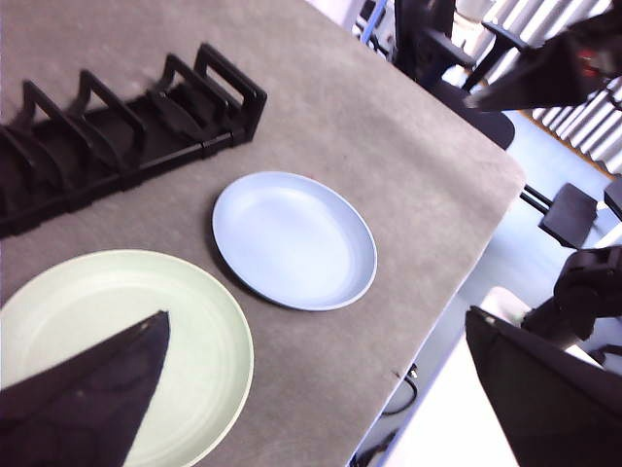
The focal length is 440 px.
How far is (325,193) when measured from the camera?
0.583m

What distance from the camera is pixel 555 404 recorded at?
0.263ft

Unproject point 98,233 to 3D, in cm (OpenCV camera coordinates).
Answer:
(-21.7, -0.1, 43.8)

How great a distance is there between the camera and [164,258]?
1.363 feet

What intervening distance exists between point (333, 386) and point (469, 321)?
0.130 feet

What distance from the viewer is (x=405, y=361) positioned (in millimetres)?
481

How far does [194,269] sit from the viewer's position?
1.375 feet

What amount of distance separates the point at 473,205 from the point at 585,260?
0.239 metres

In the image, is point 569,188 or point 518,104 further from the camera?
point 569,188

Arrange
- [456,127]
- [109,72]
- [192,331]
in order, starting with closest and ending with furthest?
1. [192,331]
2. [109,72]
3. [456,127]

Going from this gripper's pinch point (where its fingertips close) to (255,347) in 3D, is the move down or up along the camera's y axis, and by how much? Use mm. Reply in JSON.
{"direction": "down", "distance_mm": 82}

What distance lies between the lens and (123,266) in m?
0.404

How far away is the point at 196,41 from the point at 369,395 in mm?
759

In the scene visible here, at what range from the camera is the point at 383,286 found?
0.538 meters

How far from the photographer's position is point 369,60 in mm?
932

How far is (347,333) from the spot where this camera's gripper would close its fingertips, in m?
0.353

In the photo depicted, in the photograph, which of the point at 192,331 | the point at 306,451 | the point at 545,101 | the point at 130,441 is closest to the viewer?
the point at 130,441

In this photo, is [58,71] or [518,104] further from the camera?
[58,71]

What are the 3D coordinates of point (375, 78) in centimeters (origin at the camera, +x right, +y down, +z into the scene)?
(11.5, -31.5, 89.1)

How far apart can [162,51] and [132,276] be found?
420mm

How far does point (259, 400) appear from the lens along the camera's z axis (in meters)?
0.082

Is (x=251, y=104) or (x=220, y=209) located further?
(x=251, y=104)

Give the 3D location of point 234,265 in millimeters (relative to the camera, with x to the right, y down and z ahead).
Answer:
(-87, 32, 461)

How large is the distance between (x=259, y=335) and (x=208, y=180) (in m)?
0.210

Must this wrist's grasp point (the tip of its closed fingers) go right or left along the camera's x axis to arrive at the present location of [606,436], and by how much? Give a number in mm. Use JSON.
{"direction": "right", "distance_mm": 45}

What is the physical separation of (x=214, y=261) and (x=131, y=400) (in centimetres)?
38.5

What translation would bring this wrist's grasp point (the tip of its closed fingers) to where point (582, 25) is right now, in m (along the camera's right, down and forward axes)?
(0.179, -0.168, 0.167)
